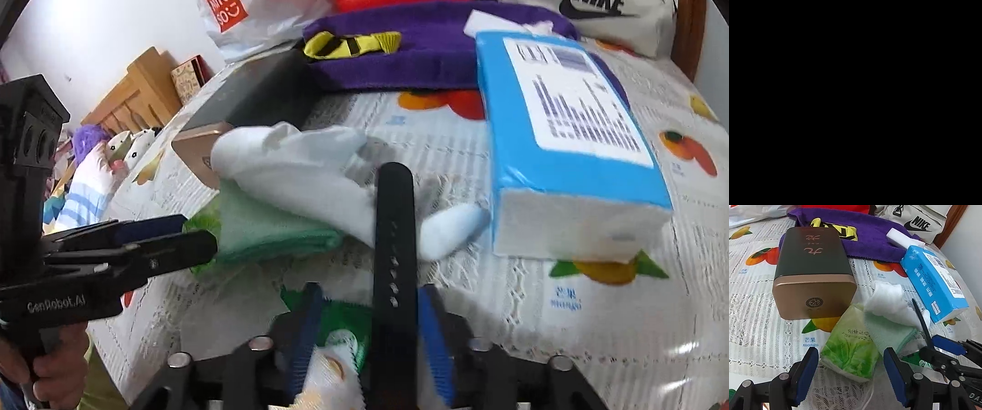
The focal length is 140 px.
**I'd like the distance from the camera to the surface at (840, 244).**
Approx. 156mm

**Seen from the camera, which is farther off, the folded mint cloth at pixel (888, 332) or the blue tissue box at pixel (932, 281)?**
The blue tissue box

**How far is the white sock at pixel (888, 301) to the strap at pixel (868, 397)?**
Approx. 104mm

